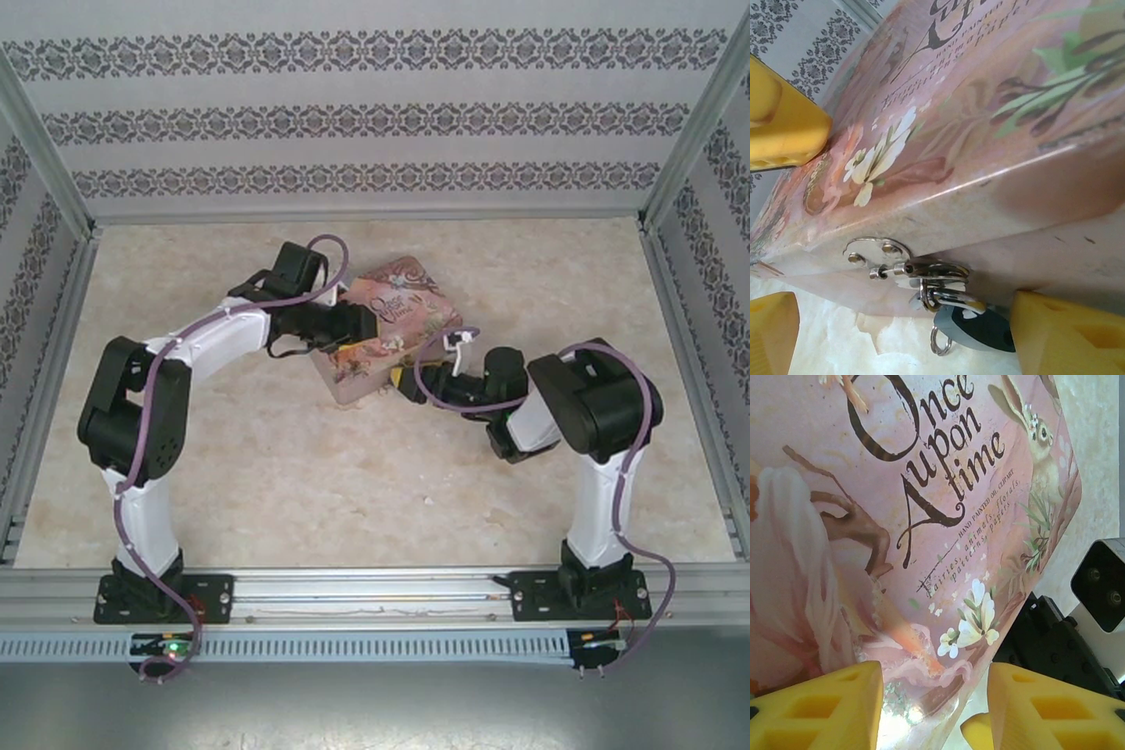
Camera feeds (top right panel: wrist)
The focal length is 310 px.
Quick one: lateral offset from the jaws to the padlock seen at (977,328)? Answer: 2.4 centimetres right
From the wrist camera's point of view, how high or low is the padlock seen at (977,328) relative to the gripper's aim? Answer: 1.3 centimetres down
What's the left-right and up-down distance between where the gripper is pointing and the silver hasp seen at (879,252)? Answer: 0.7 centimetres left and 2.2 centimetres up
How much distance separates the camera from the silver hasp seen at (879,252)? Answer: 8.1 centimetres
